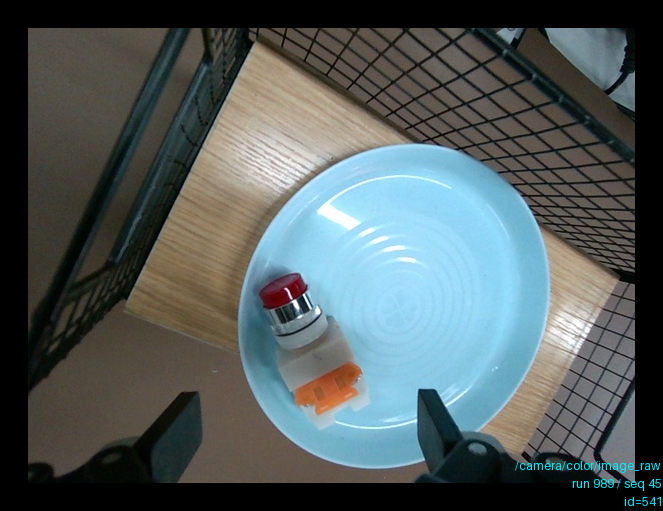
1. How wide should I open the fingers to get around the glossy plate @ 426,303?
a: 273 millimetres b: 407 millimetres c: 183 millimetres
c: 183 millimetres
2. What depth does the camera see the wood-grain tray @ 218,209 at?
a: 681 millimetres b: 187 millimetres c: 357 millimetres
b: 187 millimetres
